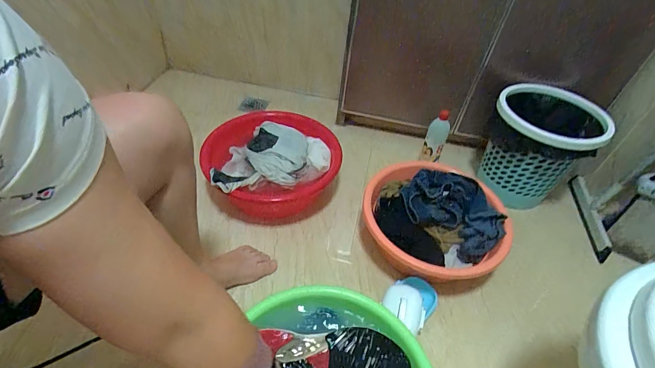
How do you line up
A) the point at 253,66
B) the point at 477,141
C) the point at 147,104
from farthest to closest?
the point at 253,66, the point at 477,141, the point at 147,104

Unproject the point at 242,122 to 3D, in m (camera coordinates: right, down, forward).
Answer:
(-0.256, -0.186, 1.033)

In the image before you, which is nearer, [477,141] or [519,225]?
[519,225]

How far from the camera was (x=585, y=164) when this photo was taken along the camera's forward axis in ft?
3.22

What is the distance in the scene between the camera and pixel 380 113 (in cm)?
115.6

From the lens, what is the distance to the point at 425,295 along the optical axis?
29.49 inches

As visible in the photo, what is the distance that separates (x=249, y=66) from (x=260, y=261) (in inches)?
32.01

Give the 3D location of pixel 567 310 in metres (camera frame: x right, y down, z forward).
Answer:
(0.536, 0.284, 0.764)

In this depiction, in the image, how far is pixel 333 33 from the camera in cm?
88.7

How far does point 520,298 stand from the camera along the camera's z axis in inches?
31.39

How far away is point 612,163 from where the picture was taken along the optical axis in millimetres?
924

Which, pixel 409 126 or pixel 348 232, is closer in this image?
pixel 348 232

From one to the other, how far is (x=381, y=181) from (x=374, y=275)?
233mm

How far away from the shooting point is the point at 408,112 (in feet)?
3.63

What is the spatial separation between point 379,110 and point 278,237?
55.6 cm

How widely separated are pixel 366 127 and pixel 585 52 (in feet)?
2.12

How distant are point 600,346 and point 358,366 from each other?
32.7cm

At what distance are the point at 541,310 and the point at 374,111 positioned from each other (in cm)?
73.4

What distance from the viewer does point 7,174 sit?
0.18 m

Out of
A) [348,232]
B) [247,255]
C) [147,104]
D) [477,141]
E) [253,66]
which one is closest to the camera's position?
[147,104]

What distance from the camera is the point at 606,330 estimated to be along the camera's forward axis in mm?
389

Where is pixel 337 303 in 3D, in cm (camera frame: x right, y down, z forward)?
(1.8, 22.2, 63.6)
